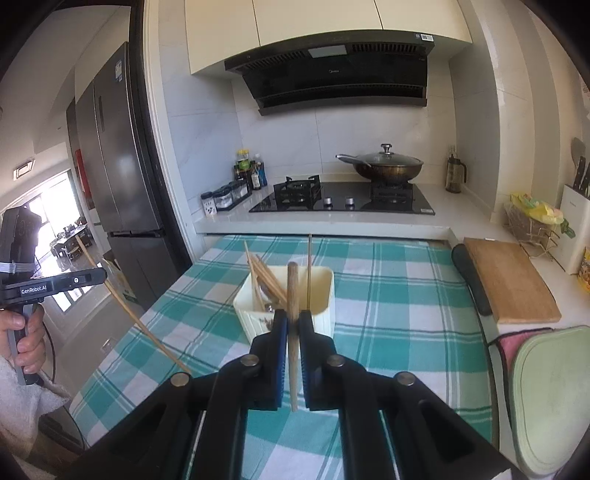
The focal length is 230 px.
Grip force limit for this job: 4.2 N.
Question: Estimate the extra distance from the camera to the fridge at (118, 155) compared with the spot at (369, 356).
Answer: ~46.4 cm.

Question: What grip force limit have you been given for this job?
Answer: The grip force limit is 4.2 N.

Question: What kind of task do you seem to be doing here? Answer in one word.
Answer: Tidying

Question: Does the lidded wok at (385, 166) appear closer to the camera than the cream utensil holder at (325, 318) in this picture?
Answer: No.

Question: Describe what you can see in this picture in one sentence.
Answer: A gripper holds a wooden stick over a checked cloth in a kitchen, with a cream container of sticks in front of it and a lidded pan on the hob behind.

